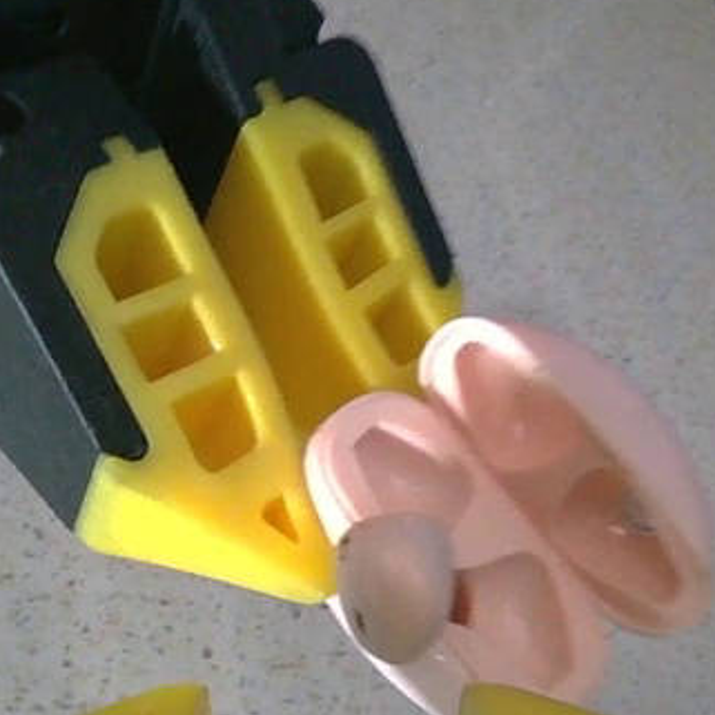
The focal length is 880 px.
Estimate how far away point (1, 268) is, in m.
0.104
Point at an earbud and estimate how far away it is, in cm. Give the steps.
Location: (395, 555)
Opposite edges: (396, 513), (396, 662)
Span in the image = 662 - 513 = 149 px
Real span: about 1.8 cm
Distance = focal length * real span / span in the image = 880 * 1.8 / 149 = 10.6 cm
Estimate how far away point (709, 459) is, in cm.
43.9
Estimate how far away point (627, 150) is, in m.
0.559
